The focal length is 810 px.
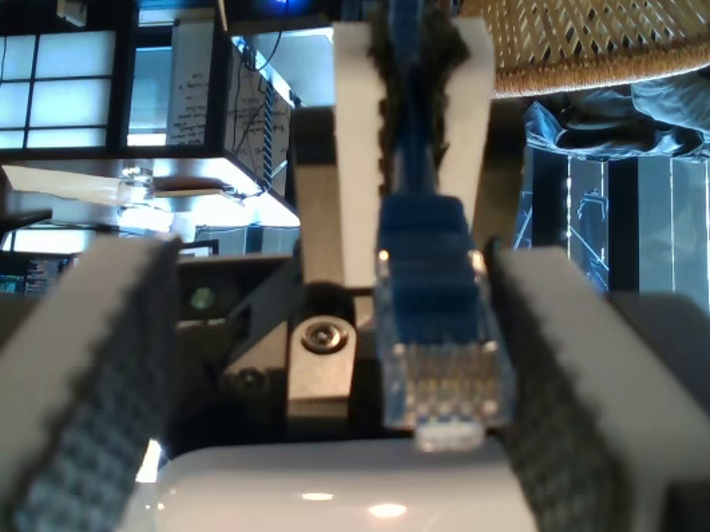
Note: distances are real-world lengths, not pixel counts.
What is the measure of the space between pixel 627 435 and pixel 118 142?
253.7 centimetres

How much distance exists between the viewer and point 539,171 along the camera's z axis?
2517 millimetres

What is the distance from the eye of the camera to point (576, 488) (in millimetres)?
76

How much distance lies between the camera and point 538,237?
2.50 meters

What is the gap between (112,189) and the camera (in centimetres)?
194.7

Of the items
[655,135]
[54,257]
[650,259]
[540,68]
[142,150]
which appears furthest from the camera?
[650,259]

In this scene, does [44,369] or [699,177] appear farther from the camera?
[699,177]

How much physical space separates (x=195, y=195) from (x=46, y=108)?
0.86 meters

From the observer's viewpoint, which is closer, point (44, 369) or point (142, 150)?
point (44, 369)

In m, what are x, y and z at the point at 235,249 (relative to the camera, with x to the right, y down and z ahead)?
(-0.365, -0.051, 2.489)

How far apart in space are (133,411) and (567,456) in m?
0.05

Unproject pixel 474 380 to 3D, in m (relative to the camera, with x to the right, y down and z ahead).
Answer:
(0.012, 0.012, 0.084)

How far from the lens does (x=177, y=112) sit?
8.100ft

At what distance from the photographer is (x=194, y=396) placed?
14.3cm

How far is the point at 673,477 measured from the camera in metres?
0.06

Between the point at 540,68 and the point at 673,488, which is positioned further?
the point at 540,68

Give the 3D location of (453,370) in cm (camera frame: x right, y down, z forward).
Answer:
(1.0, 1.1, 8.4)

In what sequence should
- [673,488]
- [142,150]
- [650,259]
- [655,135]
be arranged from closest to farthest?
[673,488] → [142,150] → [655,135] → [650,259]

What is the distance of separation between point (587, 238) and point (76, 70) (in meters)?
1.65

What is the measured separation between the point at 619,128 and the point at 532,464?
2018 mm

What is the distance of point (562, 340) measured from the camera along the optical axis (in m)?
0.08

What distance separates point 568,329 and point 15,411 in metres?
0.05

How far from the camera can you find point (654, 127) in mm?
1981
